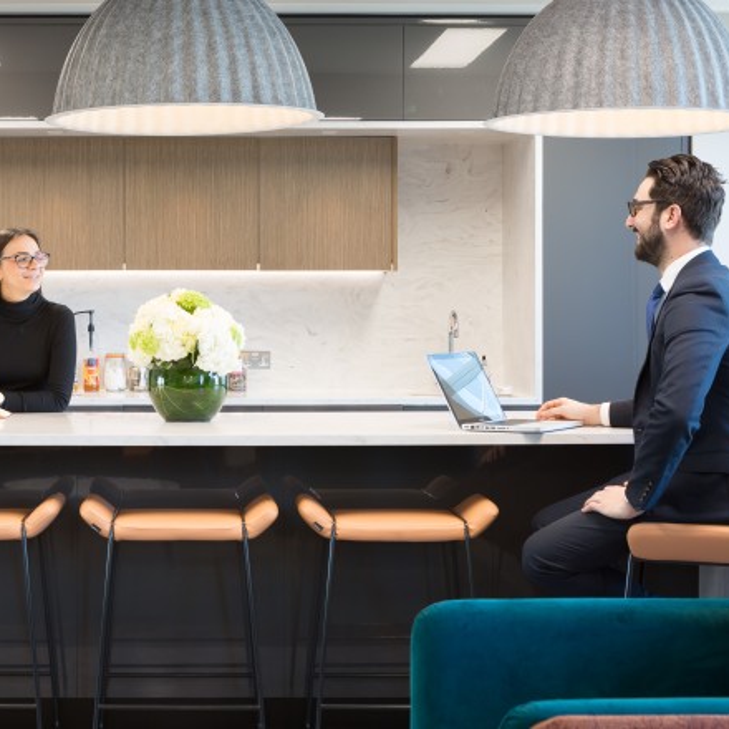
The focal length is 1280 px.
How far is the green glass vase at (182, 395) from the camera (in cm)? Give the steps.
Edge pixels: (147, 391), (227, 391)
True size ≈ 22.5 cm
Size in pixels = 227 - 147 = 80 px
Depth = focal length · true size / size in pixels = 1280 · 22.5 / 80 = 360.0 cm
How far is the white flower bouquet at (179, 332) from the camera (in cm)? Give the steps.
Edge pixels: (128, 332), (244, 332)
True size ≈ 32.4 cm
Size in pixels = 244 - 128 = 116 px
Depth = focal length · true size / size in pixels = 1280 · 32.4 / 116 = 357.5 cm
